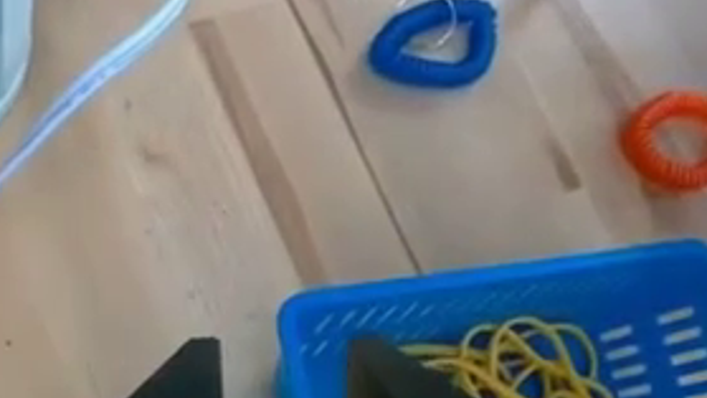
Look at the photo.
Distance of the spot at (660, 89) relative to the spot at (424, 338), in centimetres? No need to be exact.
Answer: approximately 18 centimetres
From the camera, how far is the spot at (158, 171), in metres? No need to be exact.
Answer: approximately 0.29 metres
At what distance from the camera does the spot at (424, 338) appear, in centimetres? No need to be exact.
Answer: approximately 29 centimetres
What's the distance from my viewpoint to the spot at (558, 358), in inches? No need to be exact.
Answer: approximately 12 inches
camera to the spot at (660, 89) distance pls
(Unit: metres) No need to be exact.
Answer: approximately 0.39 metres
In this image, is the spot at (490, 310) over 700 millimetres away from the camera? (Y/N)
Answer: N
